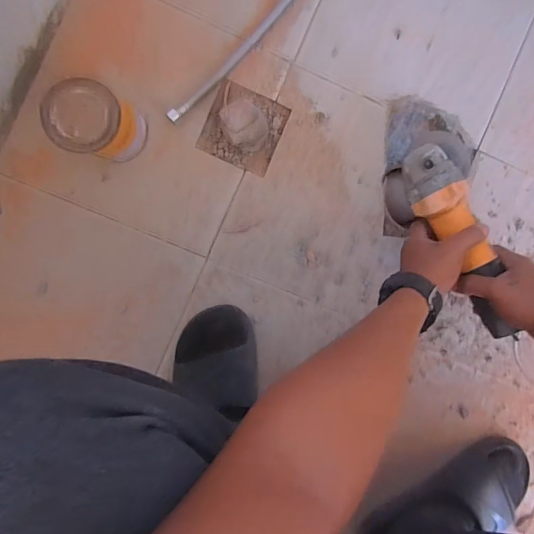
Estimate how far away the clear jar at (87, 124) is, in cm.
49.6
